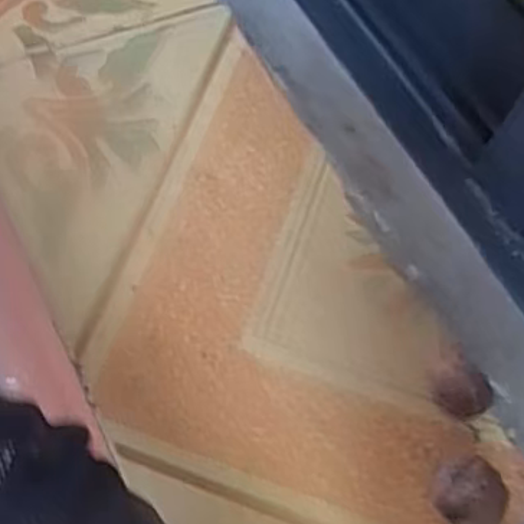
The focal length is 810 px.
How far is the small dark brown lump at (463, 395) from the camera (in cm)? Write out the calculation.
Endpoints: (432, 394), (494, 395)
True span: about 3.4 cm
Span in pixels = sqrt((494 - 432)^2 + (395 - 394)^2) = 62 px
Distance = focal length * true span / span in pixels = 810 * 3.4 / 62 = 44.4 cm
